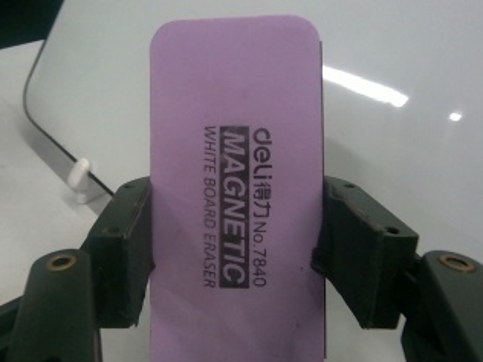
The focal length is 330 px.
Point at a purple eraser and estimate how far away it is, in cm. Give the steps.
Pixel: (236, 132)
Edges: (153, 191), (321, 191)
Apparent span = 321 - 153 = 168 px
True span ≈ 4.9 cm
Depth = focal length * true span / apparent span = 330 * 4.9 / 168 = 9.6 cm
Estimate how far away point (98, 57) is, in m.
0.246
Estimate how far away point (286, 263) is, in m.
0.095
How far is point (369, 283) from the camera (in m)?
0.070
